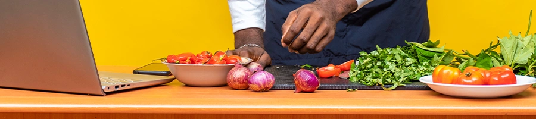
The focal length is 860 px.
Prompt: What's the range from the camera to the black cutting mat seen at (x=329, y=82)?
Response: It's 7.3 feet away.

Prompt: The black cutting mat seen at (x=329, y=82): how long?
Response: Probably 1.4 feet.

